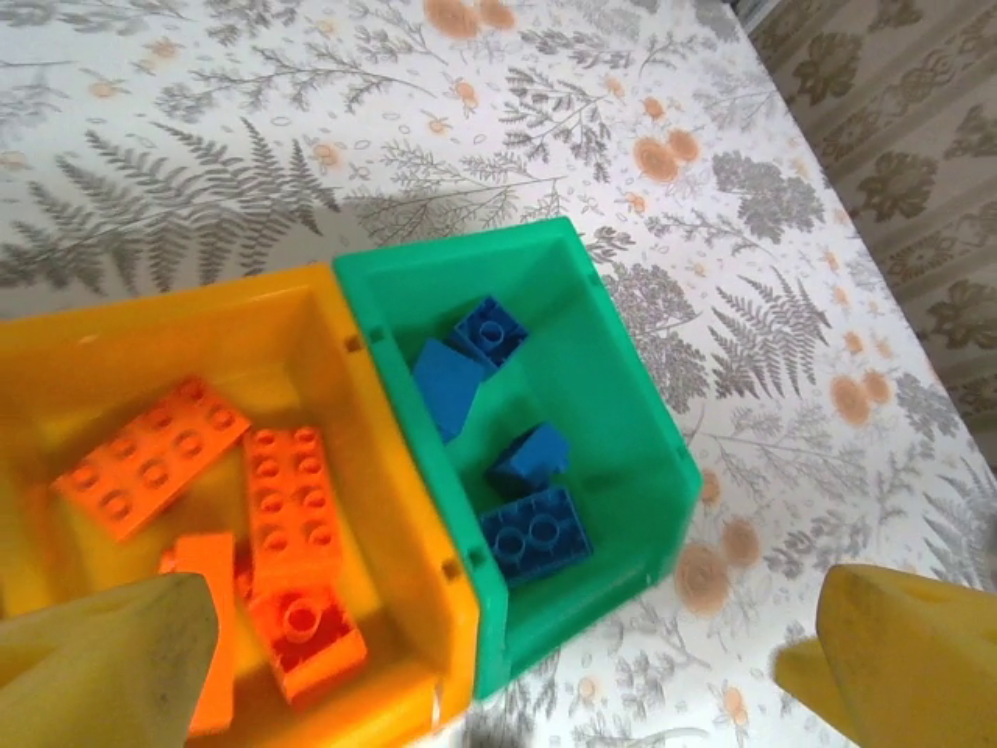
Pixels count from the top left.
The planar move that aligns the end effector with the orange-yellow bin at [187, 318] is 108 mm to the left and 1 mm up.
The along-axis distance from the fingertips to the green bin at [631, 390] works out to 179 mm.
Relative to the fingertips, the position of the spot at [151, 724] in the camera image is lower.
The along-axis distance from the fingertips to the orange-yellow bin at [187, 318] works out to 120 mm.
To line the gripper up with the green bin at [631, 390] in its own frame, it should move 56 mm to the right and 56 mm down.
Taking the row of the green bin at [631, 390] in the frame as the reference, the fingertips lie below it.
